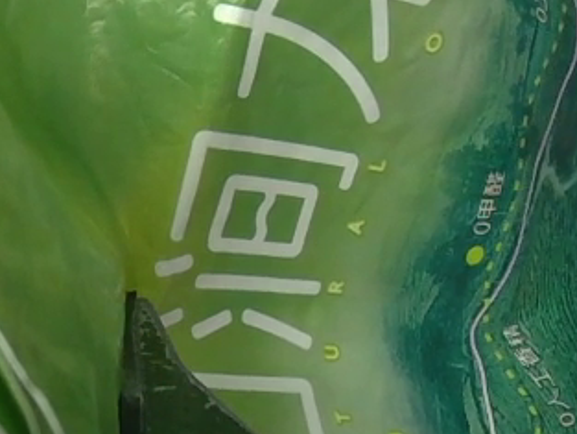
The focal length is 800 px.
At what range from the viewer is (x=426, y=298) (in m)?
0.177

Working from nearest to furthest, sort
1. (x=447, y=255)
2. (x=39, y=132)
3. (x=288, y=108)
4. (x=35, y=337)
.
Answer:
(x=35, y=337) < (x=39, y=132) < (x=288, y=108) < (x=447, y=255)

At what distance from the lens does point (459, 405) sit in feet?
0.598

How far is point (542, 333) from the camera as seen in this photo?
19.5 cm

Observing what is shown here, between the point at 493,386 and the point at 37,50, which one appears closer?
the point at 37,50

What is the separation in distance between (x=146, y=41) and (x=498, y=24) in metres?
0.082

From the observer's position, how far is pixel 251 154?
0.485 ft

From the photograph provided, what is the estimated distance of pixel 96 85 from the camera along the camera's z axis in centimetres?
13.4

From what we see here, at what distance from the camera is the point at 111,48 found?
0.137 metres

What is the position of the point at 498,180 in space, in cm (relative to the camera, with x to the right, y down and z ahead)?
(4.5, -0.8, 18.8)

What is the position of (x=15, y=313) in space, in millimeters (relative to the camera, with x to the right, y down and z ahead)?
(-28, 10, 79)

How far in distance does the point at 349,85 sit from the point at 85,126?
0.053 meters

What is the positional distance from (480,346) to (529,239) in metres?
0.028

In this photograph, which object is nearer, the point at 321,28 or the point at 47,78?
the point at 47,78

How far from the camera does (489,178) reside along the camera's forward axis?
0.608 feet

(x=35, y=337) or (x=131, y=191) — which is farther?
(x=131, y=191)

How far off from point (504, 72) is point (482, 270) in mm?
43

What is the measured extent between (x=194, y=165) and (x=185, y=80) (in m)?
0.015

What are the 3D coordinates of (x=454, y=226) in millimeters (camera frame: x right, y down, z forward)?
(34, 2, 181)

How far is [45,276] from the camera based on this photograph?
90 millimetres

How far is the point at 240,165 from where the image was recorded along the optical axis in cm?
14.7

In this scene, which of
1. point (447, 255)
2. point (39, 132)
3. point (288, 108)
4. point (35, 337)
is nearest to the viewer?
point (35, 337)

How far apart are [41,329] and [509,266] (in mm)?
131
